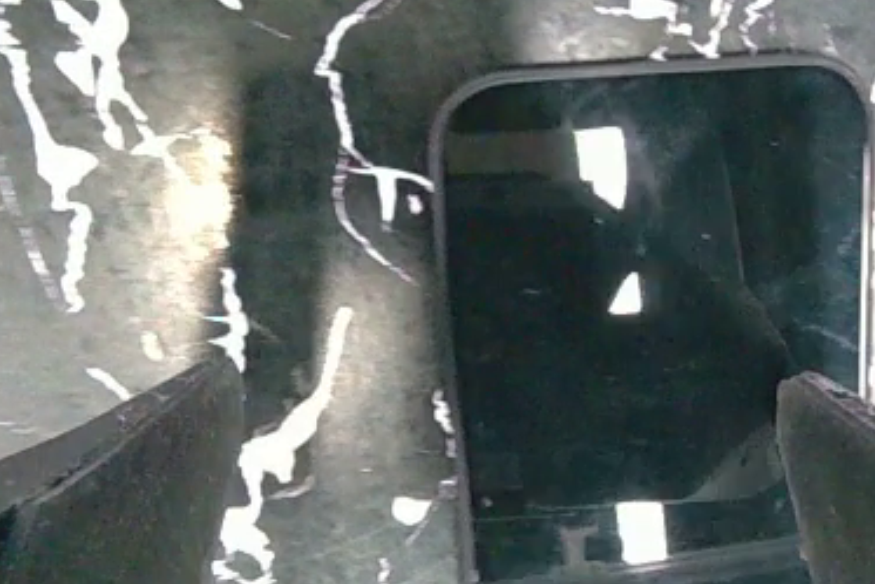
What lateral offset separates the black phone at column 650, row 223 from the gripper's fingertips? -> Looks like 2.2 cm to the right.
